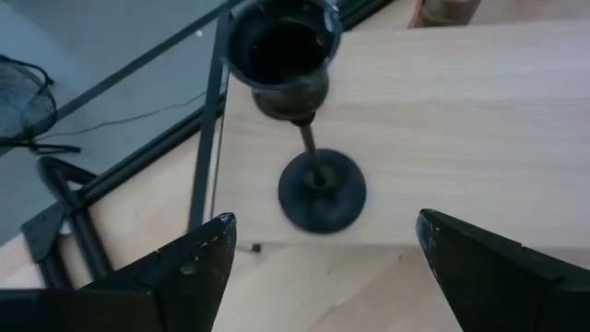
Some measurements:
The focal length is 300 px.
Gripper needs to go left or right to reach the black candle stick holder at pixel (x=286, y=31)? Left.
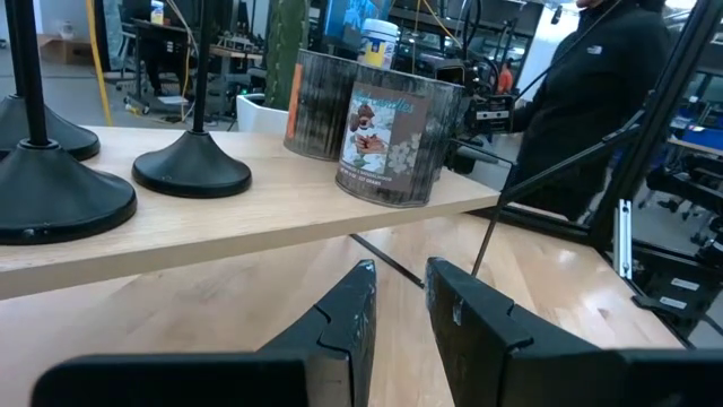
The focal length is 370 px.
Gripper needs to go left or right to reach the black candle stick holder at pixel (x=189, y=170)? Left.
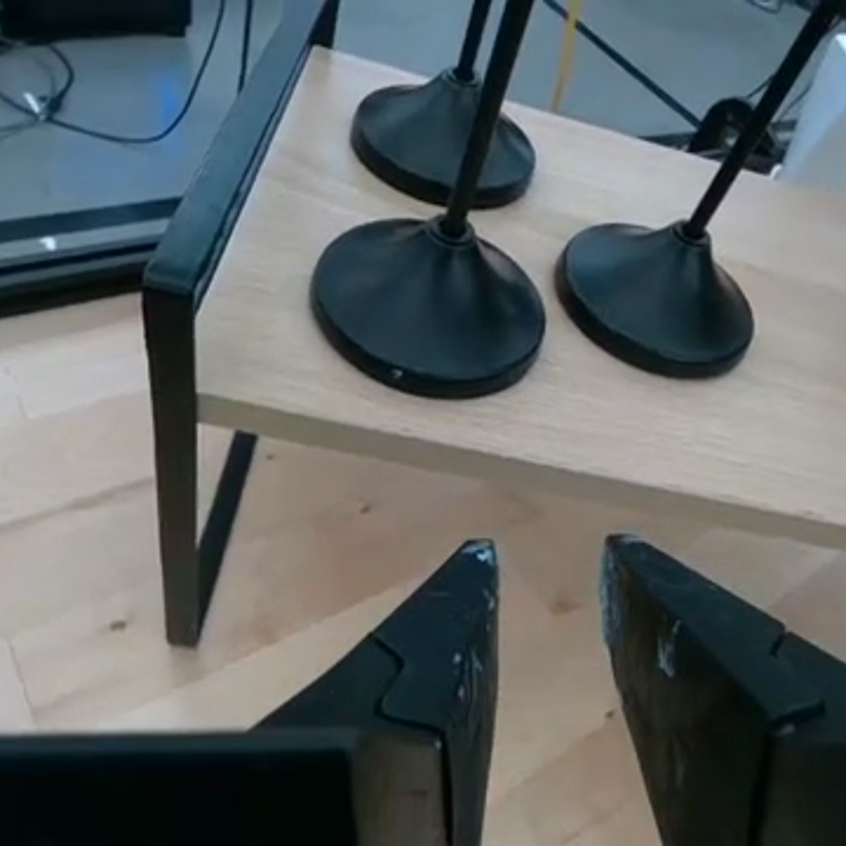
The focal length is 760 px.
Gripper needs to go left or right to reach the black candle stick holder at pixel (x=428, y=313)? Left.
